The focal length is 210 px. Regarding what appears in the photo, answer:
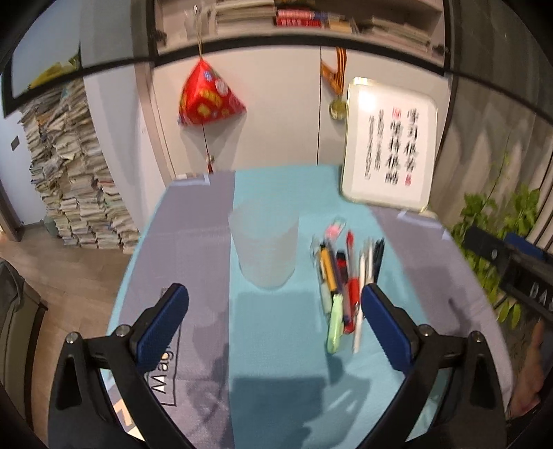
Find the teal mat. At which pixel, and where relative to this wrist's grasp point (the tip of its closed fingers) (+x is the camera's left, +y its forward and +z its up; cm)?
(277, 338), offset (0.1, 8.1, -9.1)

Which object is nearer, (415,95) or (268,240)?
(268,240)

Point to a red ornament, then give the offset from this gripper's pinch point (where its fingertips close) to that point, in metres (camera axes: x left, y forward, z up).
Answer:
(207,97), offset (0.169, 0.294, 0.345)

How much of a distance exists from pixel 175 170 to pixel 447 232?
82.4 centimetres

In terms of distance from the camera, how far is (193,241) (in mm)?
324

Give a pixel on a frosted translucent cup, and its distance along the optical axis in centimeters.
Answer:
(264, 247), 20.4 centimeters

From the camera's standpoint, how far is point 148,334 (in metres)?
0.064

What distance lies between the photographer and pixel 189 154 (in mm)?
653

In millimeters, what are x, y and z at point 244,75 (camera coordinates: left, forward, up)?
(95, 492, 431)

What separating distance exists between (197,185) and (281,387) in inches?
16.65

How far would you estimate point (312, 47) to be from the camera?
0.441 m

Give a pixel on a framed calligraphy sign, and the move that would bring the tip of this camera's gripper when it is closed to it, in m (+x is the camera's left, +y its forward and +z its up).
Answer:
[389, 145], offset (-0.210, 0.208, 0.185)

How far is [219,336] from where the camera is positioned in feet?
0.696

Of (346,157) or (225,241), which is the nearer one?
(225,241)

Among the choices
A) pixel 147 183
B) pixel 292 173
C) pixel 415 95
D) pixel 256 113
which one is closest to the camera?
pixel 415 95

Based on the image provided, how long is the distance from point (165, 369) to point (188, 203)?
0.313m

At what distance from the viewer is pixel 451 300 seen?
21.7 centimetres

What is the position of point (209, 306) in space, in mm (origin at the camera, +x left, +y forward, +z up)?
(85, 242, -102)

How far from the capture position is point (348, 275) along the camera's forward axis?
26.4 cm

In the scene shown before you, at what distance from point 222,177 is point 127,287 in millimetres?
315

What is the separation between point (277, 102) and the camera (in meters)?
0.557
